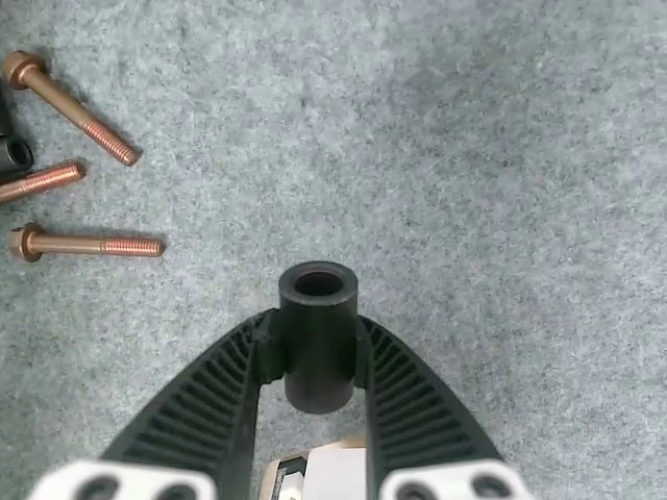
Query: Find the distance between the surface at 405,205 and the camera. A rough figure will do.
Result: 24 cm
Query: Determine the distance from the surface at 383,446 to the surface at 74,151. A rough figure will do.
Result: 24 cm
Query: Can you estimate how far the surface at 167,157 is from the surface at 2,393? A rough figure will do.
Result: 16 cm
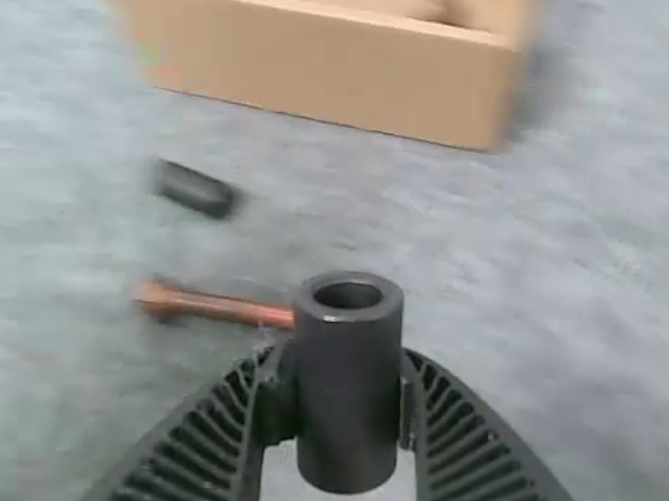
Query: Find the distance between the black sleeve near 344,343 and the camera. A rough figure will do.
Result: 11 cm
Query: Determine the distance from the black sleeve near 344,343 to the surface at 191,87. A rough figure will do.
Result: 28 cm
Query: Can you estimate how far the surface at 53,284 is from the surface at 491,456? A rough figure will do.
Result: 25 cm
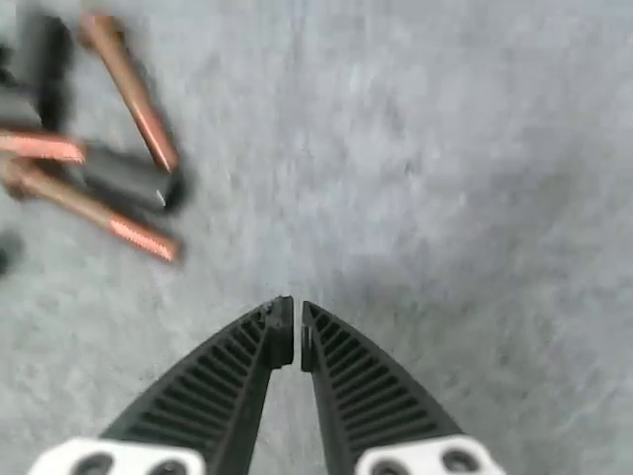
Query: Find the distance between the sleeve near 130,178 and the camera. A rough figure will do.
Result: 18 cm
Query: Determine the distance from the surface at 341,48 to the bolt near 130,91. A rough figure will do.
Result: 9 cm
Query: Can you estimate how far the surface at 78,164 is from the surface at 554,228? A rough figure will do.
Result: 19 cm
